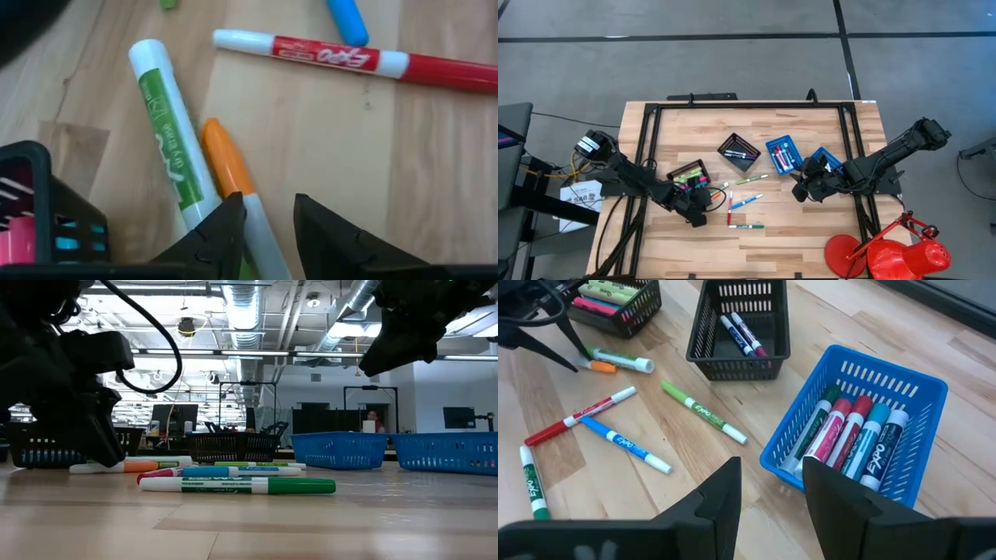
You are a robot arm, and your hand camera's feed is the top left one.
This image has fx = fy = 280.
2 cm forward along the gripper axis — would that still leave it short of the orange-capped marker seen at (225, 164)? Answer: no
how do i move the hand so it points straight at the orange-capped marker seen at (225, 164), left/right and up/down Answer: left by 1.8 cm / up by 1.4 cm
